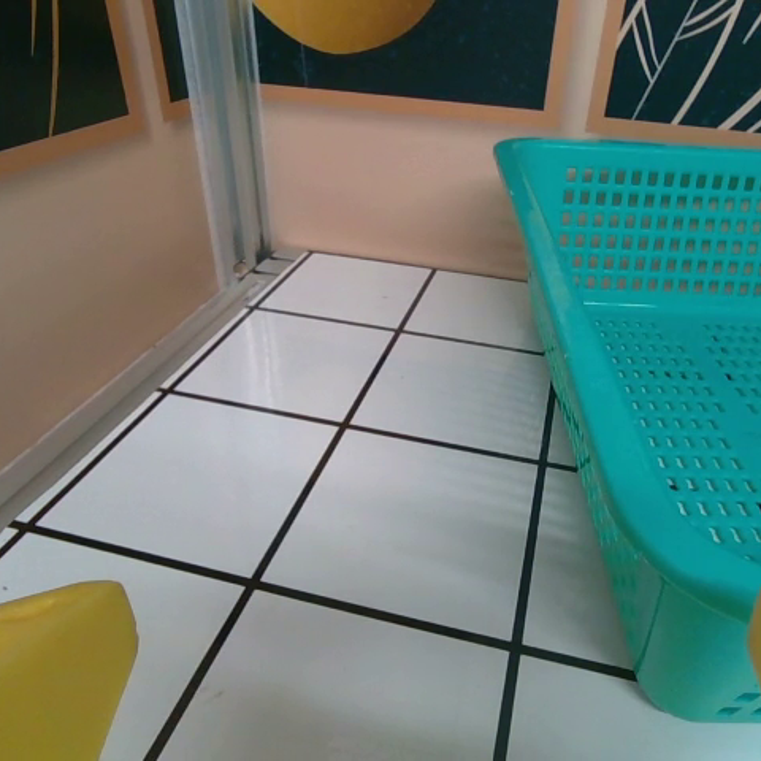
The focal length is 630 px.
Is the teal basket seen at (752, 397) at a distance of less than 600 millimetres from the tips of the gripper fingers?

yes

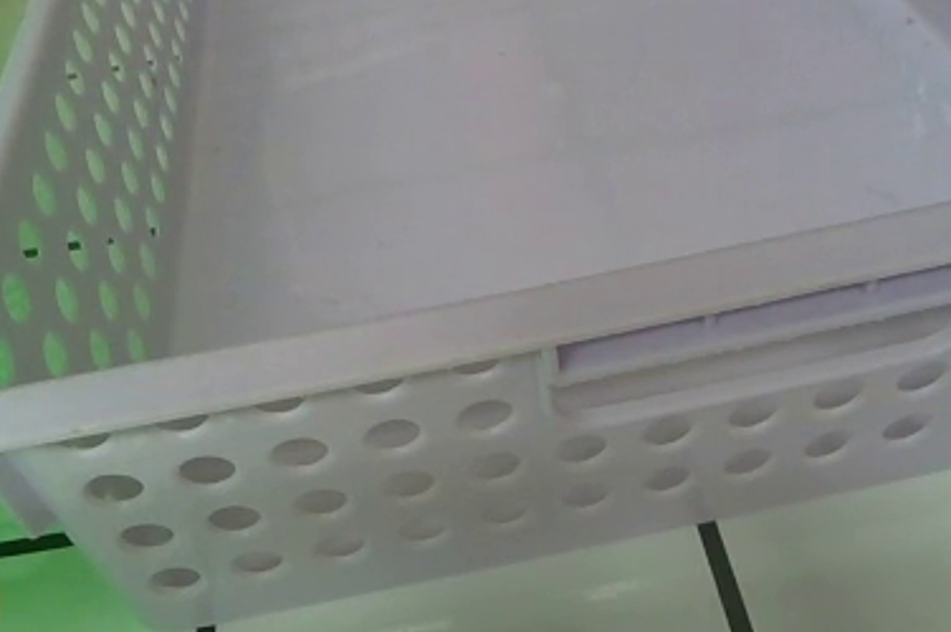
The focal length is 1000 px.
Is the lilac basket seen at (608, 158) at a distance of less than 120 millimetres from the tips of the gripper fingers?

no

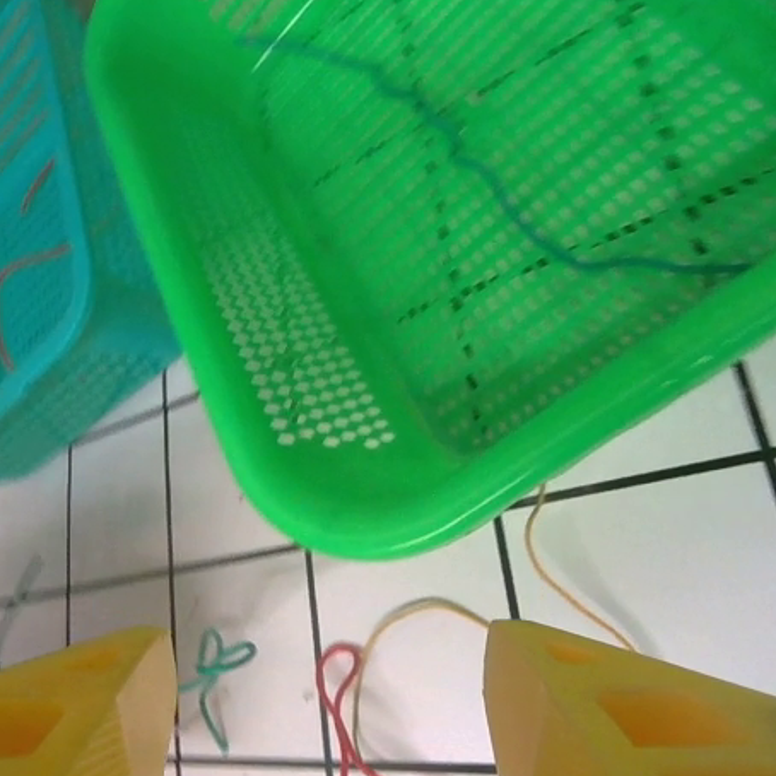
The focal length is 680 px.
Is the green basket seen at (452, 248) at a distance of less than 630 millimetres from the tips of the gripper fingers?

yes

